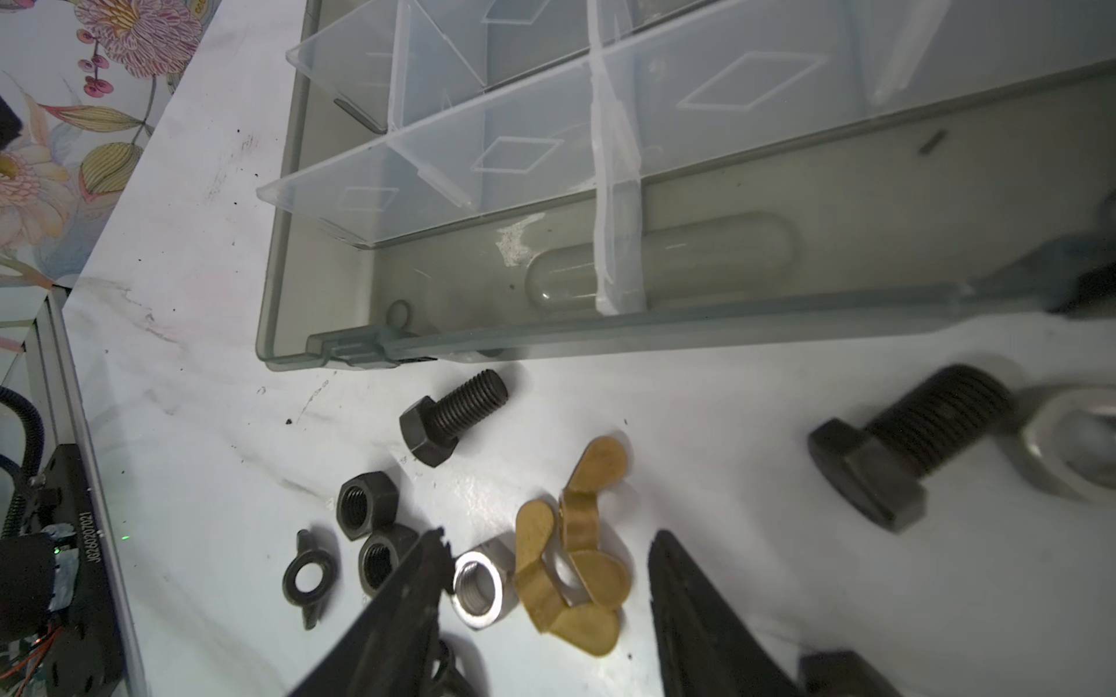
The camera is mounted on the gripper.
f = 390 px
Query: How wide does the hand have to open to take the silver nut at <482, 599>? Round it.
Result: about 1 inch
Query: What's the camera depth reading for the black bolt at <432, 424>? Round it.
Result: about 6 inches
Query: How far off is the silver nut at <482, 599> from whoever took this picture? Round it.
Result: about 6 inches
Query: So how far away from us is the brass wing nut at <602, 468> in this picture? Round it.
Result: about 5 inches
Query: Report the point-to-point distance between the black bolt at <432, 424> and the brass wing nut at <602, 468>. Round it.
Result: about 3 inches
